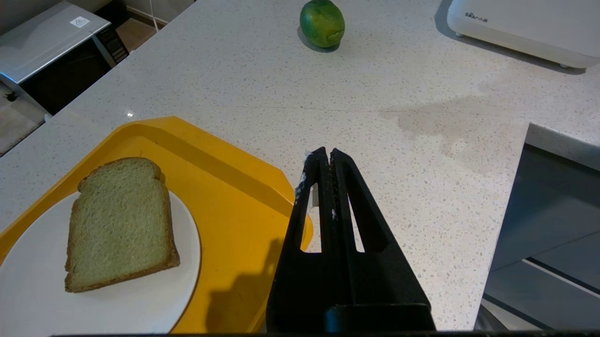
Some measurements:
Question: What distance separates the bread seen at 119,222 from the camera (meters)? A rough figure will do. Return JSON.
Answer: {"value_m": 0.33}

Question: What's the depth to the spot at pixel 211,301 (meters)? A rough figure will do. Return JSON.
Answer: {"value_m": 0.31}

Question: Camera distance of the spot at pixel 462,177 (meters)? A rough figure will do. Return JSON.
Answer: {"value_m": 0.38}

Question: I'd like the distance from the camera to the spot at pixel 235,66. (in meters) A rough figure will do. Return JSON.
Answer: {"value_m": 0.49}

Question: Compared with the spot at pixel 573,139, is the spot at pixel 447,220 farther from the camera? Return JSON.
Answer: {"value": false}

Question: I want to know how far the spot at pixel 378,172 is from the camera. (in meters) A rough figure will do. Return JSON.
Answer: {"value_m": 0.39}

Question: please estimate depth for the spot at pixel 96,44
(in meters) A rough figure will do. Return JSON.
Answer: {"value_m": 1.46}

